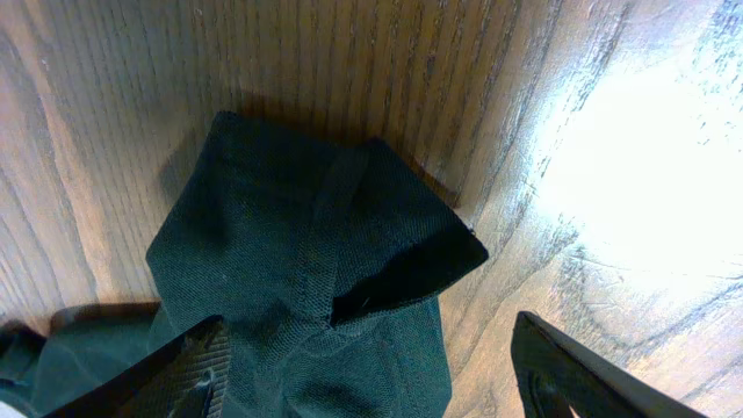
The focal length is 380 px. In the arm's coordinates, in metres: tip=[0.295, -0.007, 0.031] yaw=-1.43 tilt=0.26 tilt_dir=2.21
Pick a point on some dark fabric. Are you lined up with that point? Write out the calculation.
Dark fabric: pixel (310, 245)
Spot straight below the gripper: (376, 312)
Gap right in the picture: about -0.020 m
Gap up in the picture: about 0.017 m
Picture right, in the arm's axes = (cos(yaw), sin(yaw)) = (cos(-1.43), sin(-1.43)) = (0.140, -0.990)
Picture up, in the arm's axes = (-sin(yaw), cos(yaw)) = (0.990, 0.140)
Move = gap right * picture right + gap up * picture up = -0.020 * (0.140, -0.990) + 0.017 * (0.990, 0.140) = (0.014, 0.022) m
New position = tip + move = (0.295, -0.007) + (0.014, 0.022) = (0.309, 0.015) m
Length of the move = sqrt(0.014^2 + 0.022^2) = 0.026 m
Lined up (within 0.02 m)? 0.026 >= 0.02, so no
